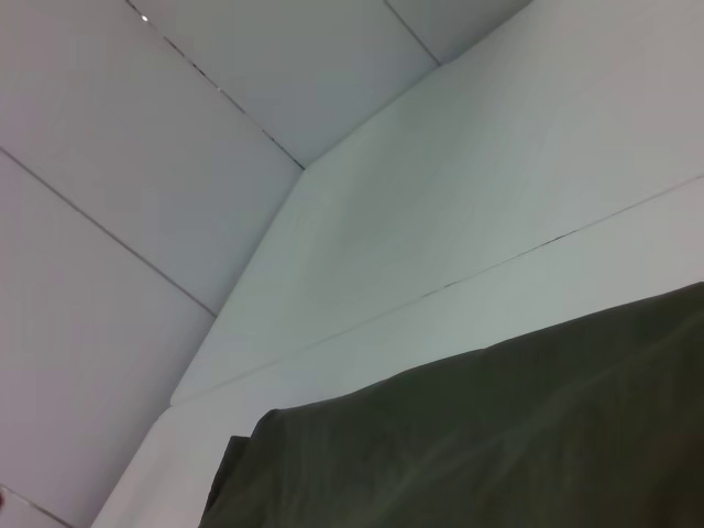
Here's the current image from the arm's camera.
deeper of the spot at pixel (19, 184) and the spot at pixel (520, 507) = The spot at pixel (19, 184)
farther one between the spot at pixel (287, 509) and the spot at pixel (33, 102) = The spot at pixel (33, 102)
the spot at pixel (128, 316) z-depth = 112.7 cm
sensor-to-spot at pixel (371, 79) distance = 122.4 cm
